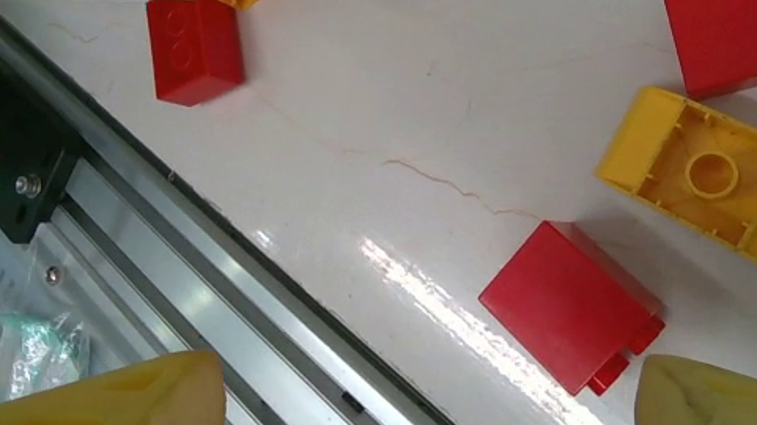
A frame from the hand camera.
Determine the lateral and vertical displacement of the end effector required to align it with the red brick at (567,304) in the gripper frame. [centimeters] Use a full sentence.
Aligning the claw with the red brick at (567,304) in the gripper's own frame takes 4 cm right and 4 cm down.
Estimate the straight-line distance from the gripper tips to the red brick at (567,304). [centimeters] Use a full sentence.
The straight-line distance between the gripper tips and the red brick at (567,304) is 9 cm.
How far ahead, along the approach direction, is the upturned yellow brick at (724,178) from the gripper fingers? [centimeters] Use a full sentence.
Only counting the approach direction, the upturned yellow brick at (724,178) is forward of the fingertip plane by 8 cm.
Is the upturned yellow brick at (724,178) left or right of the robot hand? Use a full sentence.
In this image, the upturned yellow brick at (724,178) sits on the gripper's right.
